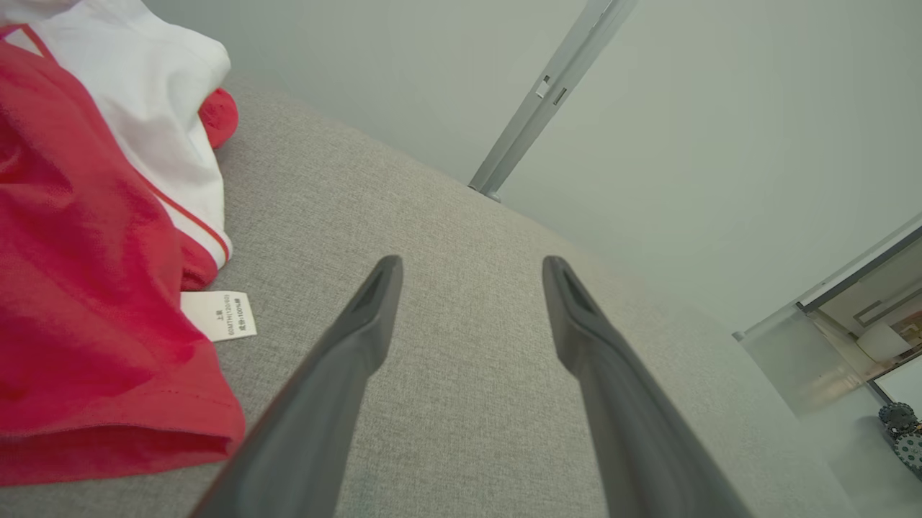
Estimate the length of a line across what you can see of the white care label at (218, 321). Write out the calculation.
True size ≈ 2.5 cm
Opposite edges: (218, 290), (219, 341)
Size in the image = √((219 - 218)² + (341 - 290)²) = 51 px
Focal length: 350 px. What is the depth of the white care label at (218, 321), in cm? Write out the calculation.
Depth = focal length × true size / size in the image = 350 × 2.5 / 51 = 17.2 cm
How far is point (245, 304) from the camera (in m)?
0.176
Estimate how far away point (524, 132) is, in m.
0.638
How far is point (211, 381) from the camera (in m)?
0.127
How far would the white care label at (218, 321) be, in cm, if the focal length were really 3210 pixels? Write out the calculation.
Depth = focal length × true size / size in the image = 3210 × 2.5 / 51 = 157.4 cm
